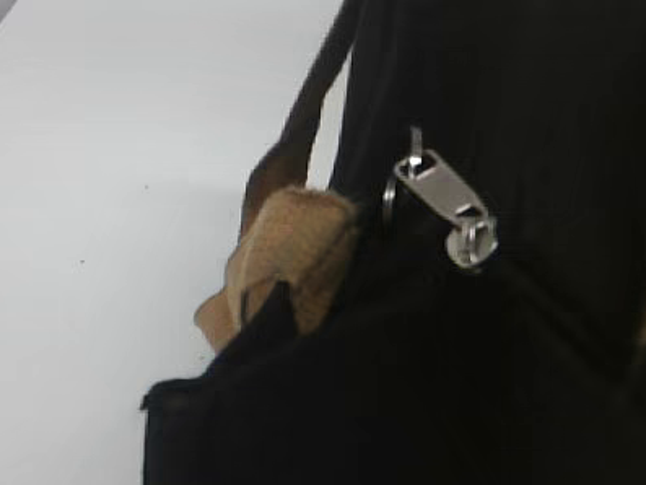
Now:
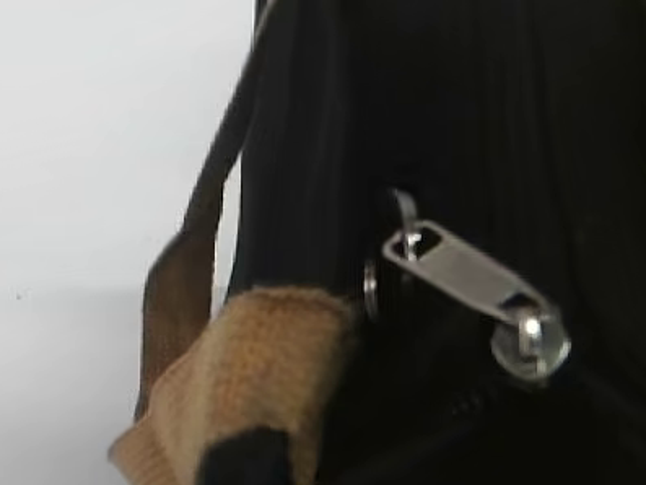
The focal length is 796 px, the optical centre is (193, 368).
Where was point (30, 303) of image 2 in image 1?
[152, 193]
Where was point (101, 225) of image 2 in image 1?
[221, 130]
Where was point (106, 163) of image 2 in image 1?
[233, 73]
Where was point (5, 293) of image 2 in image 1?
[132, 183]
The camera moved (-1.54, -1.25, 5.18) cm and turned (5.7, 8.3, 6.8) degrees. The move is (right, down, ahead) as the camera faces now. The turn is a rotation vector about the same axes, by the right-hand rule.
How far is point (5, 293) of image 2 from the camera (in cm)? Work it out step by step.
Match in image 1: (132, 183)
Lens distortion: small
Corrected for the turn = (132, 183) rotated by (-5.7, -8.3, -6.8) degrees = (-1, 277)
Disparity in y = 277 - 293 = -16 px
Pixels from centre = 277 - 368 = -91 px
Depth = (focal length * move down - pixels from centre * move ahead) / disparity = (796 * (-1.25) - (-91) * 5.18) / (-16) = (-995 - (-471.38)) / (-16) = -523.62 / (-16) = 32.7 cm
